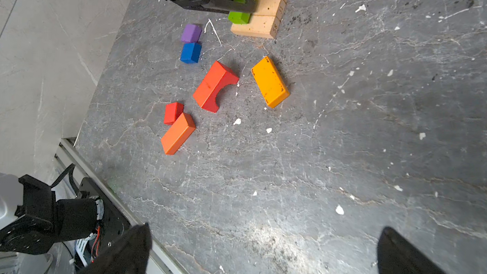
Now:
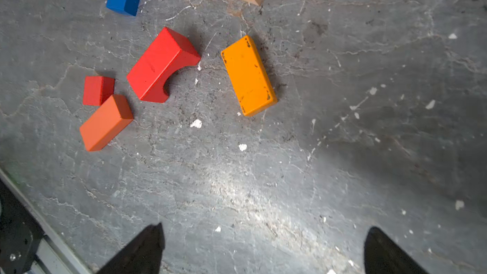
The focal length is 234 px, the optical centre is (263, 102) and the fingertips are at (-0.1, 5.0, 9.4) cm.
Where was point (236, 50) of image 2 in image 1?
[260, 66]
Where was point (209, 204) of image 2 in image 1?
[248, 176]
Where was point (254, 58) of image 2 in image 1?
[272, 68]
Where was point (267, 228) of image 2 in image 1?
[289, 184]
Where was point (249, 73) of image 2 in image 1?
[269, 78]
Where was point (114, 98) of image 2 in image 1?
[184, 114]
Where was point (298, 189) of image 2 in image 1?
[309, 150]
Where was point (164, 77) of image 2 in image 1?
[216, 91]
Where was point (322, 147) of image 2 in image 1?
[322, 118]
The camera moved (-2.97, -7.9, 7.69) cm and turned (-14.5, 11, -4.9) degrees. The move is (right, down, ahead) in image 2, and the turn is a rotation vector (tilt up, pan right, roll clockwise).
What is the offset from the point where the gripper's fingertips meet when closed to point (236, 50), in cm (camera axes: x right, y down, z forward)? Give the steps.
Match in image 1: (260, 66)
Lens distortion: small
Corrected for the turn = (260, 66) rotated by (14.5, -11, 4.9) degrees = (218, -2)
Parallax in y = -2 - 50 = -52 px
Pixels from centre = -2 - 102 = -104 px
Depth = (focal length * move down - pixels from centre * move ahead) / parallax = (234 * (-7.9) - (-104) * 7.69) / (-52) = (-1848.6 - (-799.76)) / (-52) = -1048.84 / (-52) = 20.2 cm
Right of the camera ~ -2.4 cm
Down from the camera ~ -4.2 cm
Offset = (right, down, depth) - fingertips = (-2.4, -4.2, 20.2) - (-0.1, 5.0, 9.4) = (-2.3, -9.2, 10.8) cm
Between the fingers? no
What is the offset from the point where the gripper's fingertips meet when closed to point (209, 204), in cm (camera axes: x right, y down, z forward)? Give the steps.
Match in image 1: (248, 176)
Lens distortion: small
Corrected for the turn = (248, 176) rotated by (14.5, -11, 4.9) degrees = (200, 112)
Parallax in y = 112 - 204 = -92 px
Pixels from centre = 112 - 102 = 10 px
Depth = (focal length * move down - pixels from centre * move ahead) / parallax = (234 * (-7.9) - 10 * 7.69) / (-92) = (-1848.6 - 76.9) / (-92) = -1925.5 / (-92) = 20.9 cm
Right of the camera ~ -4.8 cm
Down from the camera ~ 8.5 cm
Offset = (right, down, depth) - fingertips = (-4.8, 8.5, 20.9) - (-0.1, 5.0, 9.4) = (-4.7, 3.5, 11.5) cm
Between the fingers? no
